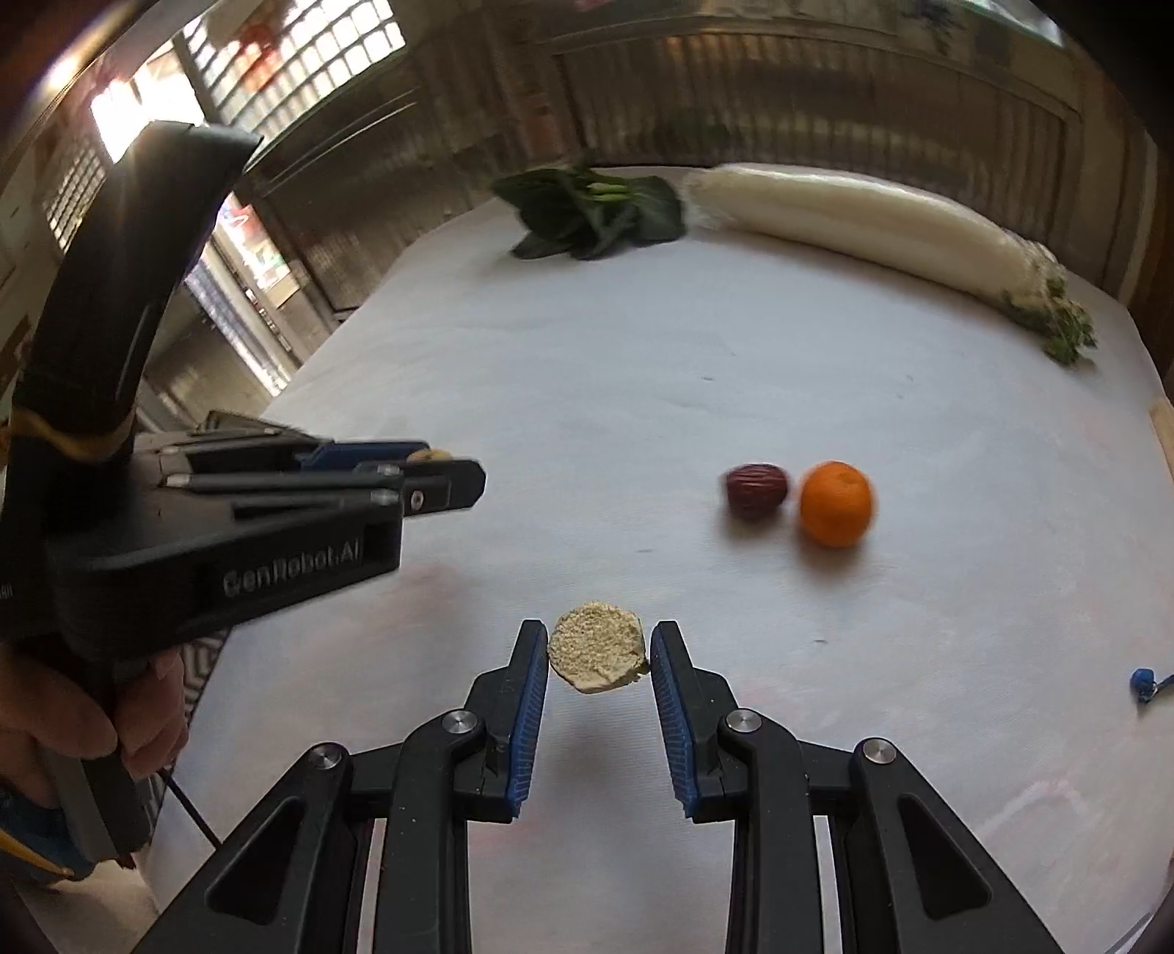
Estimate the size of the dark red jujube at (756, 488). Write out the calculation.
Actual size ≈ 2.3 cm
Edge pixels: (753, 463), (761, 521)
Apparent size = √((761 - 753)² + (521 - 463)²) = 59 px
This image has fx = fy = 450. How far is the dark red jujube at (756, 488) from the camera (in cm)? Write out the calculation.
Distance = focal length · actual size / apparent size = 450 · 2.3 / 59 = 17.5 cm
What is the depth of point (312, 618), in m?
0.20
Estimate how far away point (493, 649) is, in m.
0.17
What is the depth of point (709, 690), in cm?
8.5
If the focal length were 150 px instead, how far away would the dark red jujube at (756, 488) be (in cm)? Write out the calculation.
Distance = focal length · actual size / apparent size = 150 · 2.3 / 59 = 5.8 cm
